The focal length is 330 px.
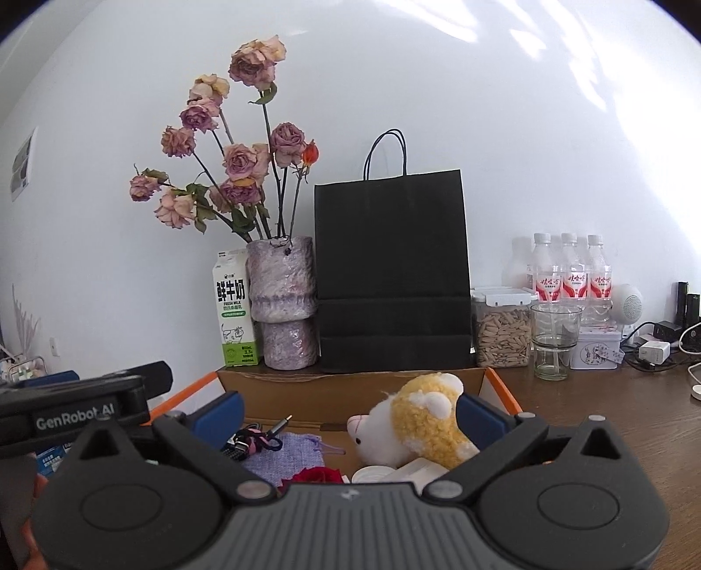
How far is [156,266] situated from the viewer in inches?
29.95

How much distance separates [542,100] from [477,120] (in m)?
0.17

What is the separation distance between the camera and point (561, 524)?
1.53 inches

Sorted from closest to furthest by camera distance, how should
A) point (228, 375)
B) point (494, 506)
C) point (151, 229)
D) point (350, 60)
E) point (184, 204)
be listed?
point (494, 506), point (228, 375), point (184, 204), point (350, 60), point (151, 229)

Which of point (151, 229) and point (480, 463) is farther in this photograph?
point (151, 229)

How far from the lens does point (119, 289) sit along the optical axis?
0.81 meters

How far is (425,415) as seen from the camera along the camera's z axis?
224mm

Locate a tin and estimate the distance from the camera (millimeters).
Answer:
(597, 348), 426 millimeters

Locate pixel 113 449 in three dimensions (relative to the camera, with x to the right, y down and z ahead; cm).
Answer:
(-6.3, 3.5, 6.4)

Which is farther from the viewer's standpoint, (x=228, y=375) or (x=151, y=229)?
(x=151, y=229)

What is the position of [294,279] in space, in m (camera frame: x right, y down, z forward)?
(-0.099, -0.065, 0.563)

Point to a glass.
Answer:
(554, 337)

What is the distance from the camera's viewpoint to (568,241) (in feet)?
1.66

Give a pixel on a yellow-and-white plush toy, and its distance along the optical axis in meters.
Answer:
[420, 421], 0.226 meters

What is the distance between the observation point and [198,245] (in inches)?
28.14

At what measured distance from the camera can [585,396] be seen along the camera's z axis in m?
0.36

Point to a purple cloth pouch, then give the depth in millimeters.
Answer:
(285, 456), 264 millimeters

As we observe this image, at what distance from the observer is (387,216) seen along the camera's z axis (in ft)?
1.68

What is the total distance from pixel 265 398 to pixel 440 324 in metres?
0.29

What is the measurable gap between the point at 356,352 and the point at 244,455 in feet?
1.05

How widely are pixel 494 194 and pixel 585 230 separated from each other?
207 millimetres
